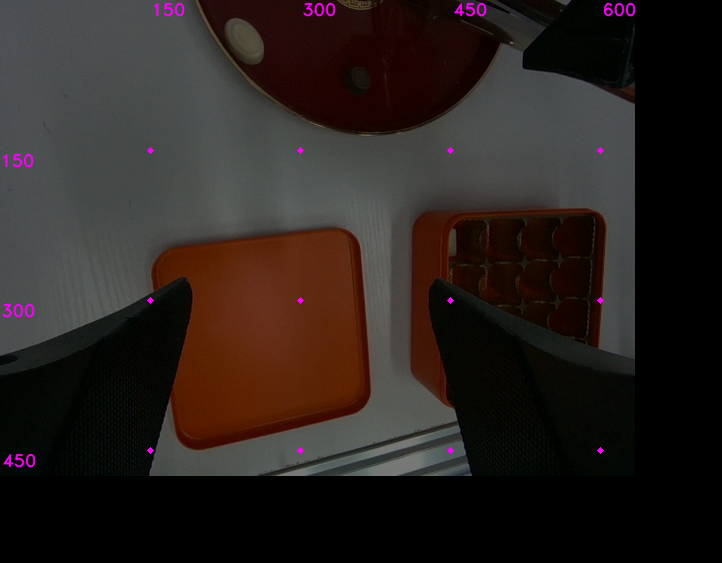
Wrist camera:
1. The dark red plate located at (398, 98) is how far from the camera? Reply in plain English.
It's roughly 14.4 in from the lens.
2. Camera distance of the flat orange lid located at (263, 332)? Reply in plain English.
Around 14.2 in.
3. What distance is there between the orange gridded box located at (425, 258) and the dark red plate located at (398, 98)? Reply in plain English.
Looks like 6.0 in.
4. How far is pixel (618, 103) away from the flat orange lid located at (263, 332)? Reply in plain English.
18.5 in or so.
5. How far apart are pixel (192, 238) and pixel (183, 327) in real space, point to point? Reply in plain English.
The distance is about 8.1 in.
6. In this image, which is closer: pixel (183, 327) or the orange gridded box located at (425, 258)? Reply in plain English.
Pixel (183, 327), it seems.
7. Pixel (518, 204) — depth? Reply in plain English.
About 16.5 in from the camera.
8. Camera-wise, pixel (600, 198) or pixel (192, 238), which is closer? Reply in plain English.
Pixel (192, 238) sits closer.
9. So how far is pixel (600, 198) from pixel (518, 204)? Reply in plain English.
approx 4.6 in
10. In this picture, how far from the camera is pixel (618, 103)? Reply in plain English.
Maybe 17.4 in.
